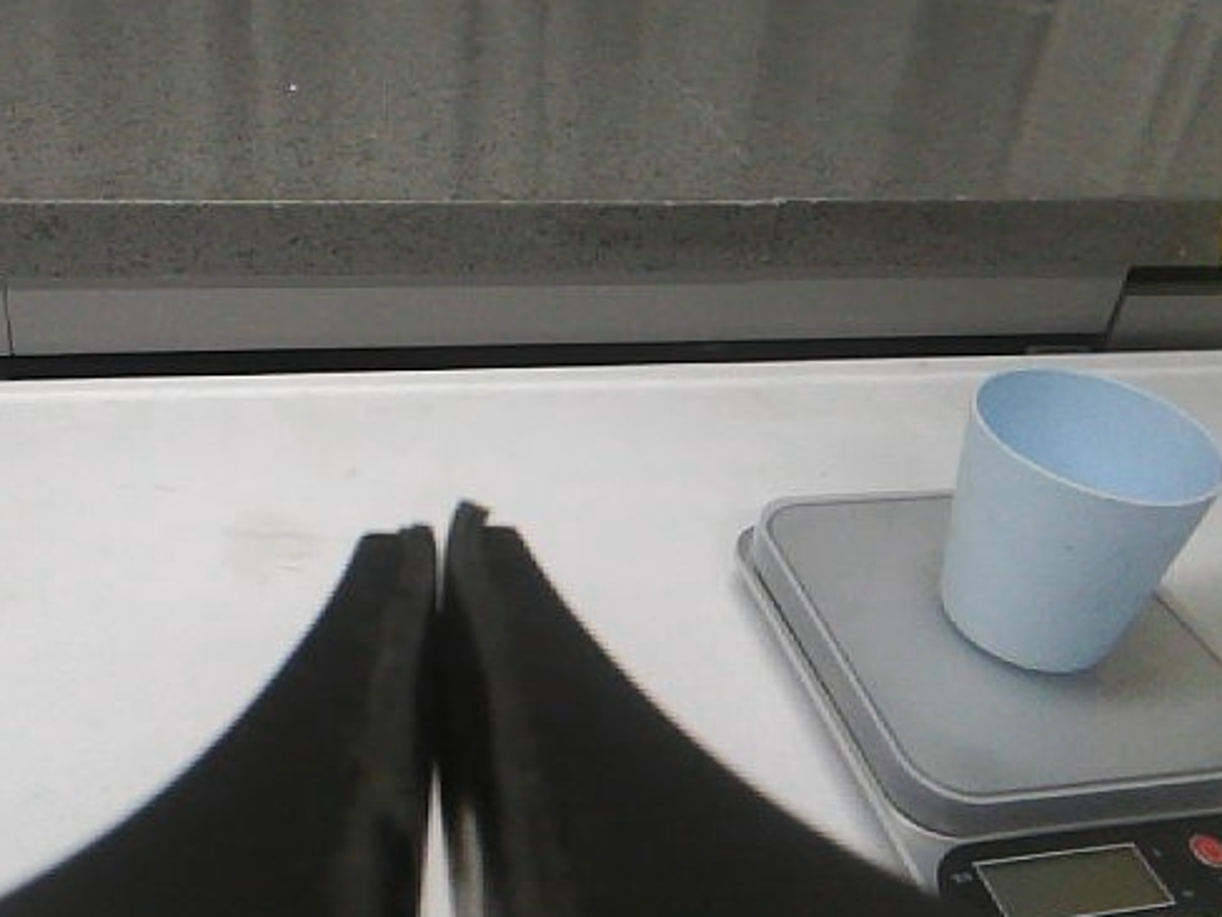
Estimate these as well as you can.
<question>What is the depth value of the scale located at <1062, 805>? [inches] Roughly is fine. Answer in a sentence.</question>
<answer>In this image, the depth of the scale located at <1062, 805> is roughly 15 inches.</answer>
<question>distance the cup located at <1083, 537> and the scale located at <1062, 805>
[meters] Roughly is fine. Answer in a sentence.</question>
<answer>The real-world distance between the cup located at <1083, 537> and the scale located at <1062, 805> is approximately 0.08 meters.</answer>
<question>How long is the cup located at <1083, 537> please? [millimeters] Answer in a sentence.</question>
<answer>End to end, the cup located at <1083, 537> spans about 98 millimeters.</answer>
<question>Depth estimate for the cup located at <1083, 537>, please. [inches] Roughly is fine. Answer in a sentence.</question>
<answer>Relative to the camera, the cup located at <1083, 537> sits at a depth of 15 inches.</answer>
